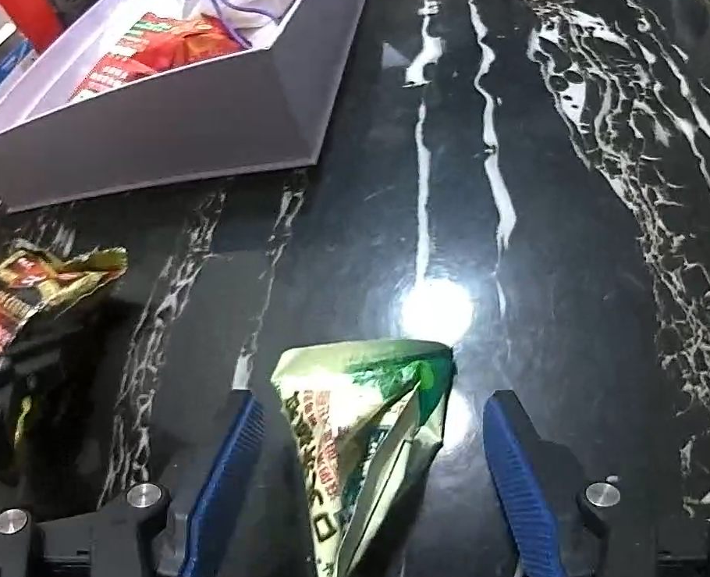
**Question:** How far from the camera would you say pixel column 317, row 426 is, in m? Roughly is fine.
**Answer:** Its depth is about 0.11 m.

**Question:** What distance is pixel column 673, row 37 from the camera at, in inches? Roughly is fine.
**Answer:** Its depth is about 8 in.

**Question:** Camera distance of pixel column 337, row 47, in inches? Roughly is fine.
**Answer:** I'd estimate 9 in.

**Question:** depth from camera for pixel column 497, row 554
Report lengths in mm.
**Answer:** About 104 mm.

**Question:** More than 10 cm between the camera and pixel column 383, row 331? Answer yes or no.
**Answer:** Yes.

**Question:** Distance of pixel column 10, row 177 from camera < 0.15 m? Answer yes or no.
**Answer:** No.

